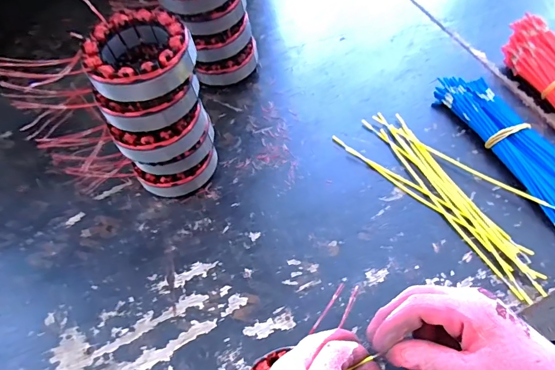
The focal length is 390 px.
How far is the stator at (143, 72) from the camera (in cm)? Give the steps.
Edges: (81, 55), (196, 55)
Actual size ≈ 9.6 cm
Size in pixels = 196 - 81 = 115 px
Distance from the camera = focal length * actual size / size in pixels = 390 * 9.6 / 115 = 32.6 cm
